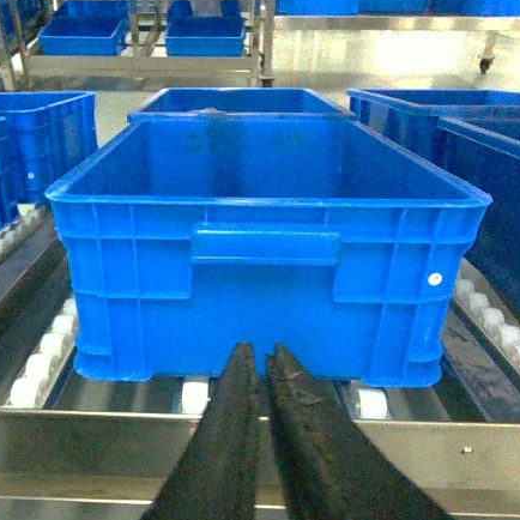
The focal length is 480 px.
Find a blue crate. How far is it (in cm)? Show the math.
Location: (306, 234)
Edges: (66, 245), (463, 254)
Size in the image = sqrt((463 - 66)**2 + (254 - 245)**2) = 397 px
Physical size ~ 29.1 cm
Distance from the camera = focal length * physical size / size in the image = 480 * 29.1 / 397 = 35.2 cm
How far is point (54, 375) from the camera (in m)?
0.438
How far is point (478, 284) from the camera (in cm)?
65.2
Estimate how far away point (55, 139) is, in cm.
88.3
